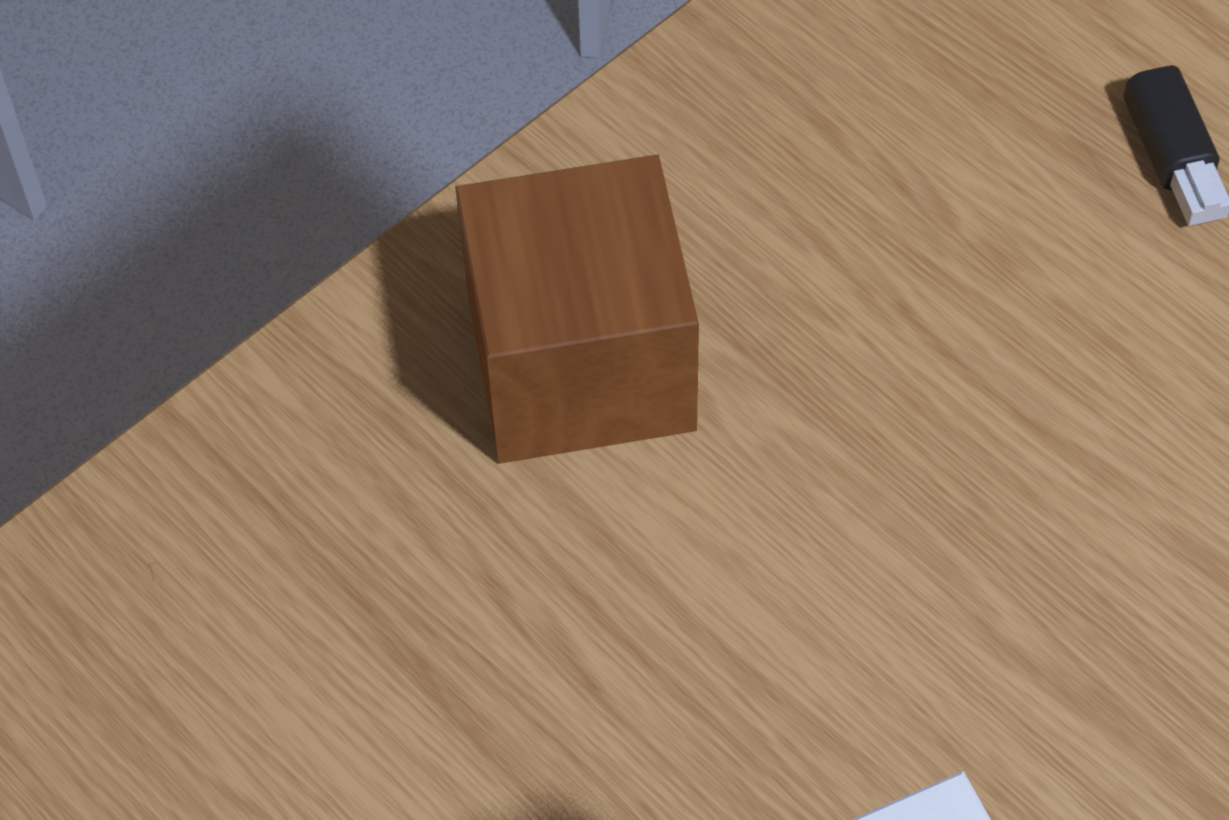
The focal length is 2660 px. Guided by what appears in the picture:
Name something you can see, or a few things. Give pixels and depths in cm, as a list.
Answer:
- plug [1177, 142]: 74.9 cm

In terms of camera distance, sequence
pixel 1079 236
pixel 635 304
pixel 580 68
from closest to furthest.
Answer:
pixel 635 304 < pixel 1079 236 < pixel 580 68

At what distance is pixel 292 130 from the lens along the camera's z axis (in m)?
1.91

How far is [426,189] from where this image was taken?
1882mm

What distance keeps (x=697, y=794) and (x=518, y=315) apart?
0.13 meters

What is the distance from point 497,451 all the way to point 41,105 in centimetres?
129.7

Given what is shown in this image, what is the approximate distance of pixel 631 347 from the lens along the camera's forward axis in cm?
67.7

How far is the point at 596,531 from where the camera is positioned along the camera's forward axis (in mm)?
705

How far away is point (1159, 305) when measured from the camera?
0.74m

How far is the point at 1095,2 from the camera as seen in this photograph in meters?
0.80

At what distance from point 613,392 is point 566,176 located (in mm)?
58

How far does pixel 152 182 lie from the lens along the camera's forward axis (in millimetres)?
1889

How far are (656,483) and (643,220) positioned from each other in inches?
2.85

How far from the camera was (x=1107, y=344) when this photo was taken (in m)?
0.73

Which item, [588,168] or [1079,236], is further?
[1079,236]

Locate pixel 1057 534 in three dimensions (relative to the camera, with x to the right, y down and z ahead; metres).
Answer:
(0.117, 0.033, 0.702)

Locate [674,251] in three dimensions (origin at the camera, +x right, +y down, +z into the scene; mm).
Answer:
(15, -41, 685)

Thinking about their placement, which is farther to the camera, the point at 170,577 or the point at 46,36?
the point at 46,36
